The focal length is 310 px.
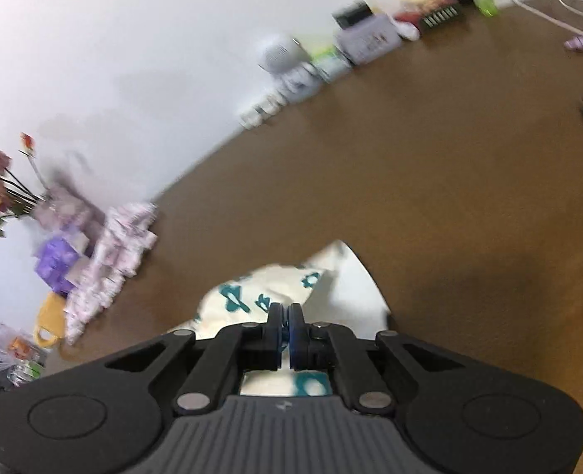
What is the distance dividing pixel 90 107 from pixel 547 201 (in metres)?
0.815

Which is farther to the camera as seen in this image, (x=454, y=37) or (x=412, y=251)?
(x=454, y=37)

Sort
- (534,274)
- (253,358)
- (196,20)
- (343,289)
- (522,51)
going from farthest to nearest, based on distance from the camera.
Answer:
(196,20), (522,51), (343,289), (534,274), (253,358)

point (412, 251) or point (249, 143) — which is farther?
point (249, 143)

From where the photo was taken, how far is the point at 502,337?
129mm

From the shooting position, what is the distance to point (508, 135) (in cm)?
20.2

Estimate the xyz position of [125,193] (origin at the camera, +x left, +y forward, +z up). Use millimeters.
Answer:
(440, 738, 116)

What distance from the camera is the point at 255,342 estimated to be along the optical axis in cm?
9.5

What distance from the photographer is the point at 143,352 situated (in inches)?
2.90

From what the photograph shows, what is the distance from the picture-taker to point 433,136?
259 mm

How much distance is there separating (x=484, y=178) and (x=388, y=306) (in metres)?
0.120

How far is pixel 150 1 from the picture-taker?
0.439m

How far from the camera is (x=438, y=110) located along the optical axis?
277 mm

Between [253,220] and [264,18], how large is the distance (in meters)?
0.426

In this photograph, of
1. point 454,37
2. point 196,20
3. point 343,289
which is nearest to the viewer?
point 343,289

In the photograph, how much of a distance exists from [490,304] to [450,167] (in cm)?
12.4

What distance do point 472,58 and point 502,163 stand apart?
8.36 inches

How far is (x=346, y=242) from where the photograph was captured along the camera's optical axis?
0.244 meters

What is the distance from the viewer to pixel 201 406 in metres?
0.054

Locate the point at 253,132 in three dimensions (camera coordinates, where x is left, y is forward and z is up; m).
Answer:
(0.072, 0.570, 0.200)

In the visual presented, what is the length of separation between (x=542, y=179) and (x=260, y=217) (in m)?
0.283

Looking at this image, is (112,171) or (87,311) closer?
(87,311)

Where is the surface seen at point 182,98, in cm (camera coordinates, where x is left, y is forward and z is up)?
(23.4, 59.3, 29.9)
